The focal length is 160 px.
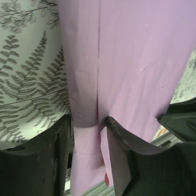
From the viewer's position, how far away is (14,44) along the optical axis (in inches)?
3.99

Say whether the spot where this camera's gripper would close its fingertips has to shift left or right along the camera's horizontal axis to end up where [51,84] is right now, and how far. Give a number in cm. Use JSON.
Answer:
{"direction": "left", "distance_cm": 3.1}

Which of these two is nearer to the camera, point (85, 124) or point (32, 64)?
point (32, 64)

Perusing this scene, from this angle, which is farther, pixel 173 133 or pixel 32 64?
pixel 173 133

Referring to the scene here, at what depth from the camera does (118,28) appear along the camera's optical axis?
0.144 meters

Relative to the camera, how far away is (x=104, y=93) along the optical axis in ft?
0.527

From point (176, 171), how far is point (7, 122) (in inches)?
4.85

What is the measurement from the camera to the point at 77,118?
14.7 centimetres

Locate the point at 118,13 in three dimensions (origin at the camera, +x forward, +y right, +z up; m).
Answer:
(0.138, 0.018, 0.072)

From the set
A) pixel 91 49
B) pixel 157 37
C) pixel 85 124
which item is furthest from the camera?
pixel 157 37

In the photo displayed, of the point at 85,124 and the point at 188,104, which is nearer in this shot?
the point at 85,124

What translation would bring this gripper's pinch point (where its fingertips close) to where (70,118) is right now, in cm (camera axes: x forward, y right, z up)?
(0.1, -1.7, 0.0)

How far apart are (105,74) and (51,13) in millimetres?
70

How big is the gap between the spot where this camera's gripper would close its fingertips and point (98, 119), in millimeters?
15

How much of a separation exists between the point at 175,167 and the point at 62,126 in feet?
0.276

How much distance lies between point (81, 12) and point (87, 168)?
16.4cm

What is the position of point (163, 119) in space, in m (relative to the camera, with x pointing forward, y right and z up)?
(0.223, 0.089, -0.029)

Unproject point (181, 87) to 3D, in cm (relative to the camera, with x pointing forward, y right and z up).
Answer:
(39.8, 20.1, 2.5)

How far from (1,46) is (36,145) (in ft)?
0.221

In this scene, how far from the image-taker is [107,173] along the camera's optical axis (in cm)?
21.3

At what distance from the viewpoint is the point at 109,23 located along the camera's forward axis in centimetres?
13.4

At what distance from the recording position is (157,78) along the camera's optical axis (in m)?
0.225

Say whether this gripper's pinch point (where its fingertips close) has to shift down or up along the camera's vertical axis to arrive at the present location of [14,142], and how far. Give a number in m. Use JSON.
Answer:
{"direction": "down", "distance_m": 0.020}

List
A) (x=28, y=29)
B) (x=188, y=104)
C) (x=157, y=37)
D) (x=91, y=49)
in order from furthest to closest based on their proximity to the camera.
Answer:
(x=188, y=104), (x=157, y=37), (x=91, y=49), (x=28, y=29)

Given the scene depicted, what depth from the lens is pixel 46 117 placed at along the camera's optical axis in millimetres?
147

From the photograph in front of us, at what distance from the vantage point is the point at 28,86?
0.121m

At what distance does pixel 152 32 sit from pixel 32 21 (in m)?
0.135
